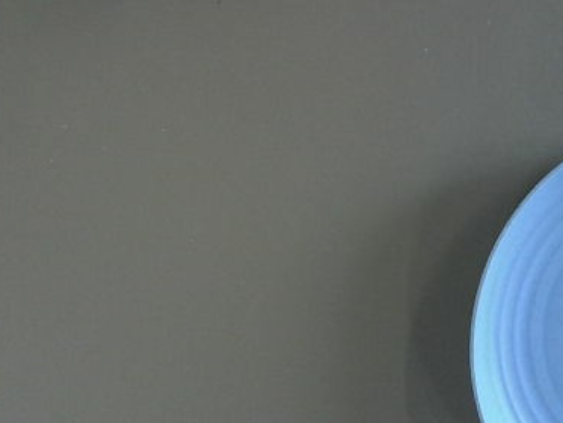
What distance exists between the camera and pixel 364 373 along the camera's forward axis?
363 millimetres

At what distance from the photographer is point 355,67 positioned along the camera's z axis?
0.353 m

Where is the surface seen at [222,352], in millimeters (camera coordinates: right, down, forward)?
(-30, 71, 362)

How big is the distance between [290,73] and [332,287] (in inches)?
4.38

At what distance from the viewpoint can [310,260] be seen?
0.359 meters

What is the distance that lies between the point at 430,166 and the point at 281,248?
0.087 meters

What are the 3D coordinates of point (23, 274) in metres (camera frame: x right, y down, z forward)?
(-0.129, 0.031, 0.361)

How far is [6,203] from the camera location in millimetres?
358

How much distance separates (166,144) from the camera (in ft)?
1.168

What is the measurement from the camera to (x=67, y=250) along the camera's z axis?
360 mm

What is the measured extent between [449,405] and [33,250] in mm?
226

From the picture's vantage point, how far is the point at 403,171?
0.356 m

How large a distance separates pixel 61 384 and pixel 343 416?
14.3 cm

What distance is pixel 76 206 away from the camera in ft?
1.175

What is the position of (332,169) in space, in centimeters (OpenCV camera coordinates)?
(2.6, -2.1, 35.6)

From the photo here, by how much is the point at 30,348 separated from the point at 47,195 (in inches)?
3.02

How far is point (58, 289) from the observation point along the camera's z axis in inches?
14.21
